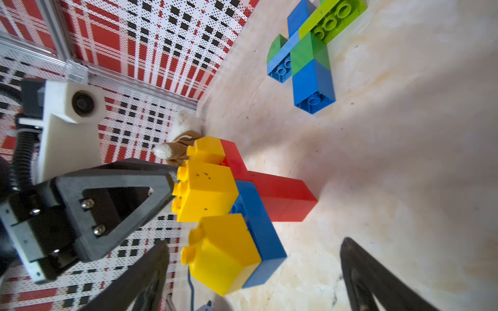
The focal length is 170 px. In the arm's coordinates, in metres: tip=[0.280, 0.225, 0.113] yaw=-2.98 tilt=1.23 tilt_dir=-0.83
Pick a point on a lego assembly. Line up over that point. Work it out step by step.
Lego assembly: pixel (250, 212)
Where the gripper would land: (251, 252)
Offset right in the image ≈ -0.017 m
Offset up in the image ≈ 0.022 m
Image right, in the arm's axes = (cos(yaw), sin(yaw)) = (cos(-2.98), sin(-2.98)) = (-0.987, -0.161)
Image up, in the arm's axes = (-sin(yaw), cos(yaw)) = (0.161, -0.987)
Move = offset right · image right + offset up · image up = -0.017 · (-0.987, -0.161) + 0.022 · (0.161, -0.987) = (0.020, -0.019) m
New position = tip + move = (0.280, 0.225) + (0.020, -0.019) = (0.300, 0.206) m
Length of the move = √(0.020² + (-0.019)²) = 0.028 m
Already lined up (within 0.02 m)? 0.028 ≥ 0.02, so no
